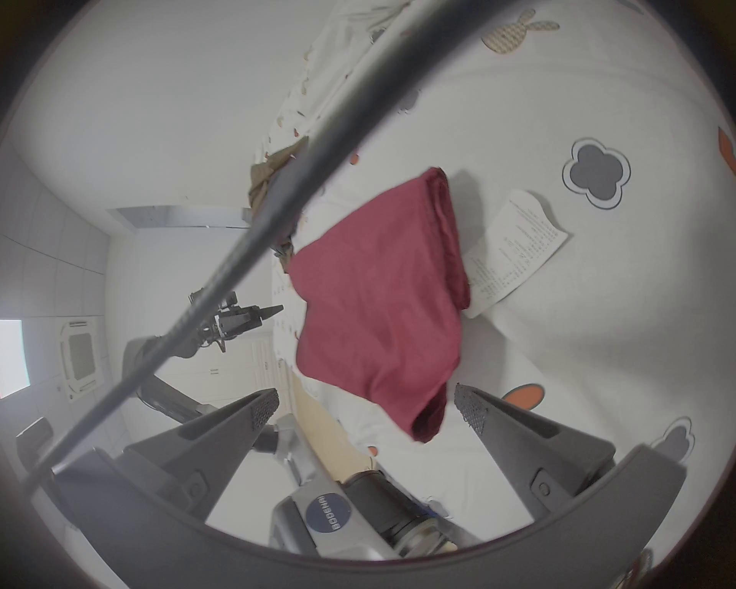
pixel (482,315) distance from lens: 14 cm.
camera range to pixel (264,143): 93 cm.
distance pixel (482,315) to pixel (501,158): 12 cm.
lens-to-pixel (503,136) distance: 11 cm.
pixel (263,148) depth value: 96 cm.
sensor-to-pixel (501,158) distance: 12 cm.
